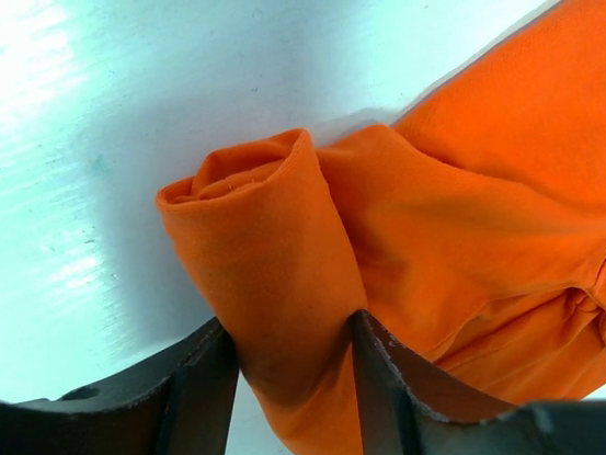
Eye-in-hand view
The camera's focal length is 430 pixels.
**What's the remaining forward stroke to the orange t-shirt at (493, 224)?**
~3 centimetres

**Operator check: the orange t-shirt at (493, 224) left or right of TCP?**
right

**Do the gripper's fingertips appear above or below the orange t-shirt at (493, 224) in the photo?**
below

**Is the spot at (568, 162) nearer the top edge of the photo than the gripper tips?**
yes

